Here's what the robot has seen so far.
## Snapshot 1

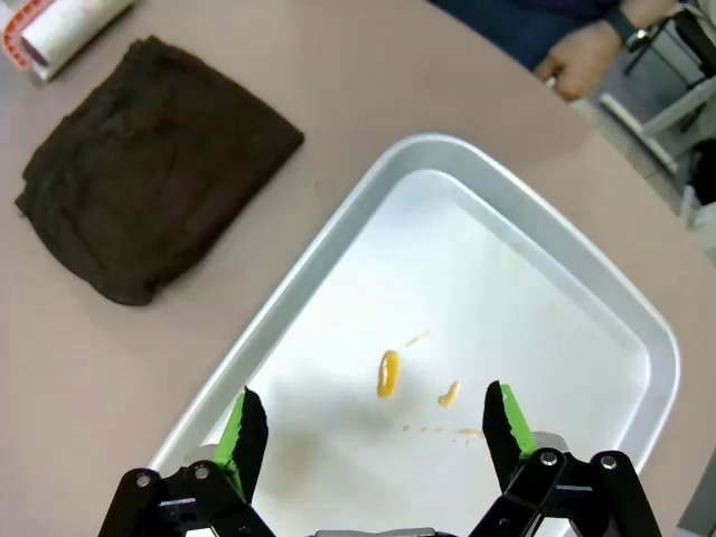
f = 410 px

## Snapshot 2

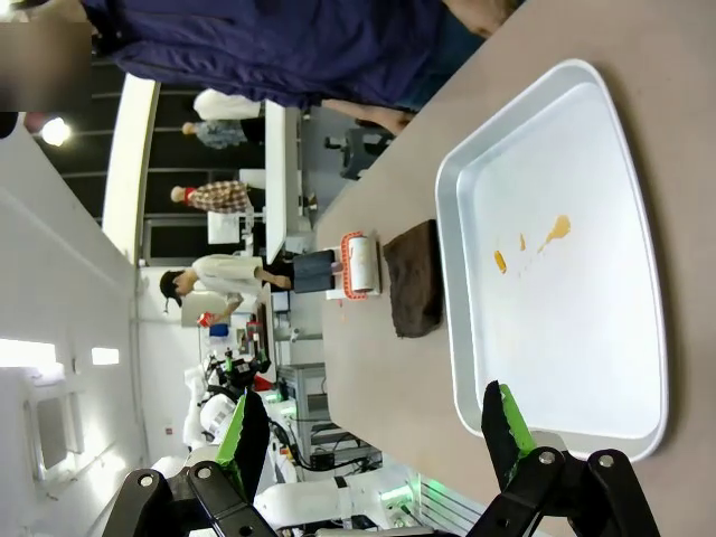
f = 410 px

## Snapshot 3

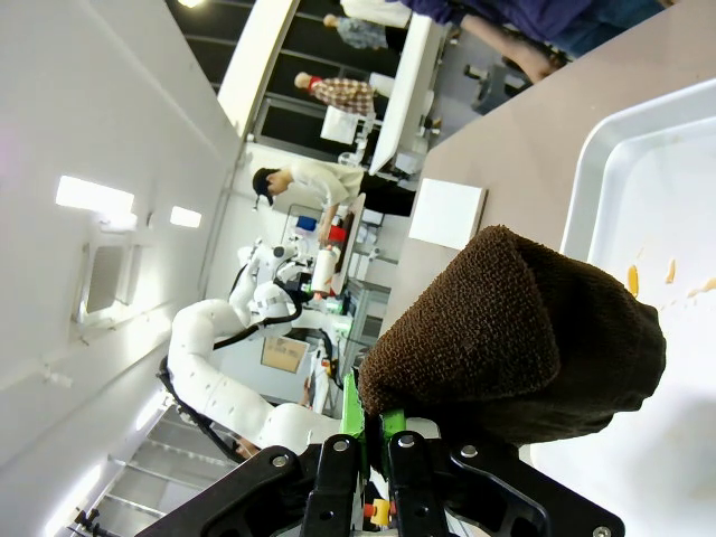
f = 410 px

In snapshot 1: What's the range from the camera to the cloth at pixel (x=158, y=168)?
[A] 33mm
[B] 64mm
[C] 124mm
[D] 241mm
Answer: [D] 241mm
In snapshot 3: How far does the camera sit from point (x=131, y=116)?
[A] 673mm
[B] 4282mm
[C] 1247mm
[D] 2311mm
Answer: [D] 2311mm
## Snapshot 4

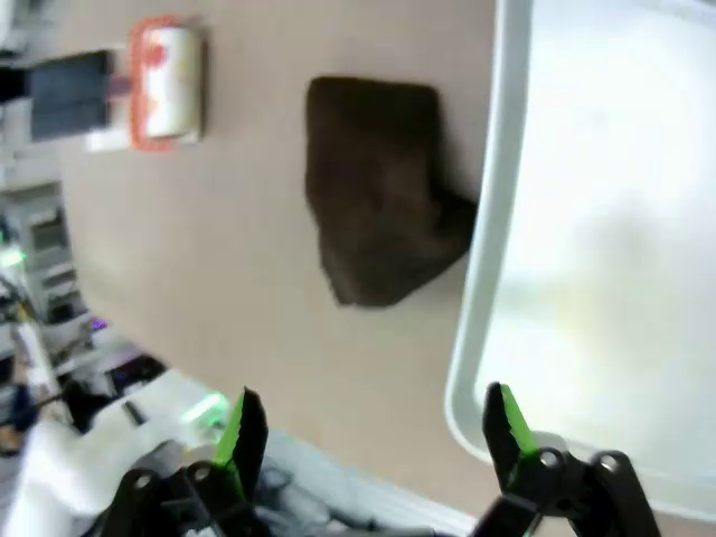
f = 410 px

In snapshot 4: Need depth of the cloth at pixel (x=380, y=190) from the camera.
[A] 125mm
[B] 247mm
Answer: [B] 247mm
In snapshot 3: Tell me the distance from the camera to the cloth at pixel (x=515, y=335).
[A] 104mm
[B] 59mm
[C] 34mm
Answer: [A] 104mm
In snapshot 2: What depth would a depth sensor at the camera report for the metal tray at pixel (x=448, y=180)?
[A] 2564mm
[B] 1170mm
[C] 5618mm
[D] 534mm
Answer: [D] 534mm
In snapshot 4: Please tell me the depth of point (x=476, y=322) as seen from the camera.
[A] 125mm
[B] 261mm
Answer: [B] 261mm
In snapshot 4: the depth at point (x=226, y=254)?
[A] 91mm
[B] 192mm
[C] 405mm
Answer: [C] 405mm
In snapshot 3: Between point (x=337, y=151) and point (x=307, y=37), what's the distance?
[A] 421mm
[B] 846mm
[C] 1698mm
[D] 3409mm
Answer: [C] 1698mm
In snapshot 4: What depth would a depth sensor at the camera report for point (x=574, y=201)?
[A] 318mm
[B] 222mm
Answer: [B] 222mm
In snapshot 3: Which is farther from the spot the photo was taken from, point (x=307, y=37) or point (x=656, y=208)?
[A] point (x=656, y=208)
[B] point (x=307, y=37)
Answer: [B] point (x=307, y=37)
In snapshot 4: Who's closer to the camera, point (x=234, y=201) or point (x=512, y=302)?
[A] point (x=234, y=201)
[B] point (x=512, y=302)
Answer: [B] point (x=512, y=302)
